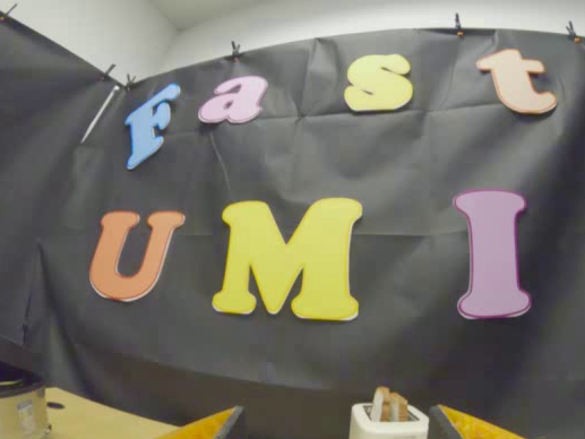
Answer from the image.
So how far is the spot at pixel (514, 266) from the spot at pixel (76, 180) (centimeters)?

151.2 cm.

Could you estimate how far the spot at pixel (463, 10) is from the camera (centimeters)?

167.0 cm.

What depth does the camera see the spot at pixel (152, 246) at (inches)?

40.0 in.

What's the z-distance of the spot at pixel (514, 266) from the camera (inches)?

25.3 in.

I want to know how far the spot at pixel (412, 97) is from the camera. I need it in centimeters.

91.7 cm.

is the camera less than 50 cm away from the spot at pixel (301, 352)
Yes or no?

No.

